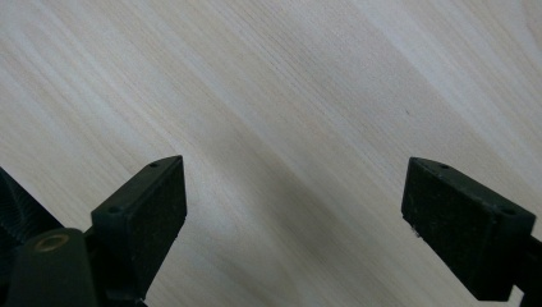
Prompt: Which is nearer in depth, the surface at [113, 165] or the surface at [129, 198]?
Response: surface at [129, 198]

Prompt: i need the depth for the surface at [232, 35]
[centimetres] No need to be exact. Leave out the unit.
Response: 14

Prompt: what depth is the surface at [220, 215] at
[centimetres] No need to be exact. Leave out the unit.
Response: 15

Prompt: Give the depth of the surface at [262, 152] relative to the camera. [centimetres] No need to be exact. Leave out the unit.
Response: 14

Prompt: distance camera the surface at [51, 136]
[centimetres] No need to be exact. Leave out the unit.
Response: 15

